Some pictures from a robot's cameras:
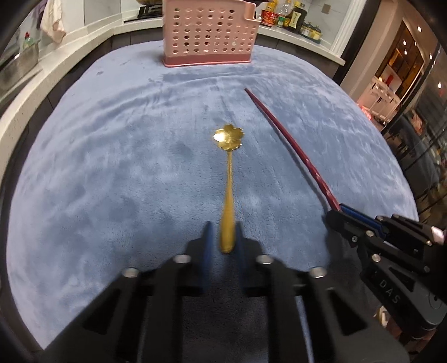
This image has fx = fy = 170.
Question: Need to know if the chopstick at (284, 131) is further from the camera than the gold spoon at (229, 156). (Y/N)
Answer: Y

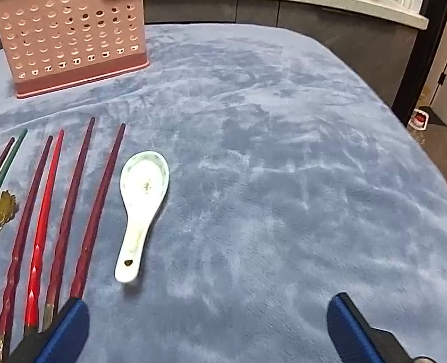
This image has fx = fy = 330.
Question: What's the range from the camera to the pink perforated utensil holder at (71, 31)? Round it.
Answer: approximately 13 inches

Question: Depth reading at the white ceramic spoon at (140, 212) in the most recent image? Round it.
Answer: approximately 9 inches

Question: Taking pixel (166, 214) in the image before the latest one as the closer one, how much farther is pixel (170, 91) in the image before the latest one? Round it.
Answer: approximately 3 inches

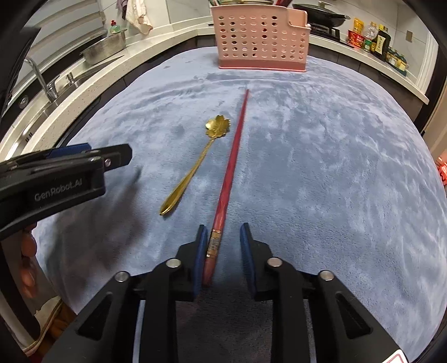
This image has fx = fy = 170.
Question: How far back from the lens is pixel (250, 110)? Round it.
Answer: approximately 8 inches

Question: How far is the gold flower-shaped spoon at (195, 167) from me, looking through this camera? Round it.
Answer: approximately 6 inches

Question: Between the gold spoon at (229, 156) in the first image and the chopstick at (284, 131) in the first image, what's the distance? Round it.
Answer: approximately 3 inches

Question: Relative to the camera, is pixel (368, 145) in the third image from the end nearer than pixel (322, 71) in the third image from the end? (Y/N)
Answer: Y

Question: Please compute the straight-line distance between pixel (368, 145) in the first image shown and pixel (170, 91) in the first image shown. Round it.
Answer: approximately 14 inches

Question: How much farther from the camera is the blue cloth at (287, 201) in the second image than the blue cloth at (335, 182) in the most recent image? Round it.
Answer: 5 inches

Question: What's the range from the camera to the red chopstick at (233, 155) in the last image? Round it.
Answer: approximately 6 inches

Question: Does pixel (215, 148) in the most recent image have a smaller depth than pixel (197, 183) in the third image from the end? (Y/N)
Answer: N

